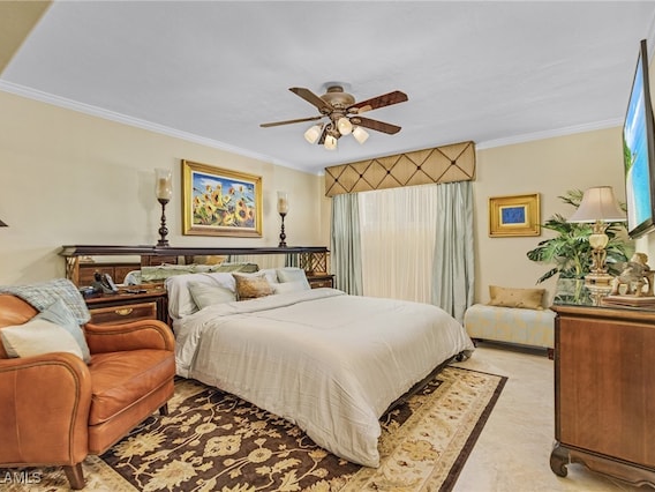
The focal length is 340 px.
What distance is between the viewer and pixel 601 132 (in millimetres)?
3727

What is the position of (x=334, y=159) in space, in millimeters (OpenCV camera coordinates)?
(118, -1323, 5296)

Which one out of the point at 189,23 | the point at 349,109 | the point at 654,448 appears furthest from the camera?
the point at 349,109

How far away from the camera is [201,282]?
3294mm

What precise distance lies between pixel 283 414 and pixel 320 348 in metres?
0.50

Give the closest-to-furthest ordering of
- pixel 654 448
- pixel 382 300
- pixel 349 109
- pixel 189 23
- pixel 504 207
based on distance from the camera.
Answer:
pixel 654 448, pixel 189 23, pixel 349 109, pixel 382 300, pixel 504 207

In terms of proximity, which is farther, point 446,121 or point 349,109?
point 446,121

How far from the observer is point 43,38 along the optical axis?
2.22 metres

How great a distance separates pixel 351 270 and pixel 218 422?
3.44 meters

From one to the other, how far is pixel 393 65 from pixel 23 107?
3.05 m

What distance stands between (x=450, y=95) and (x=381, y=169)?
213 centimetres

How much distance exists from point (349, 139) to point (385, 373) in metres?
2.98

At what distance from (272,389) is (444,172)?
361cm

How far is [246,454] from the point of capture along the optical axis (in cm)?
198

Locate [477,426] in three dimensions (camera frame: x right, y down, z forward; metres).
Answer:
(1.00, 1.19, 2.26)

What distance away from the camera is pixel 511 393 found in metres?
2.78

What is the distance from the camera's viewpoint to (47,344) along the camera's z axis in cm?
182

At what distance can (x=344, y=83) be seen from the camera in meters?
2.79

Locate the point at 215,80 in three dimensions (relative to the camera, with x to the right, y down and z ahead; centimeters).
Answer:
(-90, -132, 276)

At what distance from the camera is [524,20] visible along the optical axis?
2.06m

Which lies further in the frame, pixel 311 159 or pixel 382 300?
pixel 311 159

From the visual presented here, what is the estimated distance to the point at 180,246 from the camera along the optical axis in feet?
13.0

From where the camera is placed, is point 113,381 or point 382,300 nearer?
point 113,381
